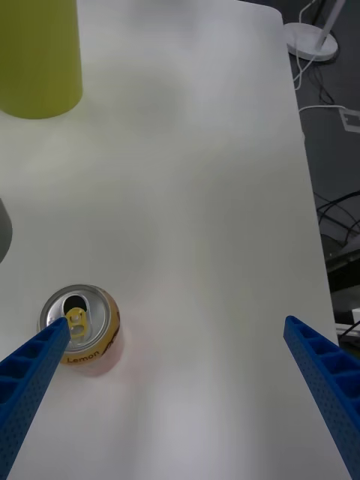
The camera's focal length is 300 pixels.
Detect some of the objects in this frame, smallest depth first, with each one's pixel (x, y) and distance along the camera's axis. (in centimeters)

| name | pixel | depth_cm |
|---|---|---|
| yellow-green cylindrical container | [40, 76] | 44.3 |
| black cable | [326, 217] | 151.8 |
| white cable | [299, 76] | 205.0 |
| black cable | [314, 75] | 212.3 |
| white lamp base | [302, 37] | 218.3 |
| black cable | [334, 58] | 227.1 |

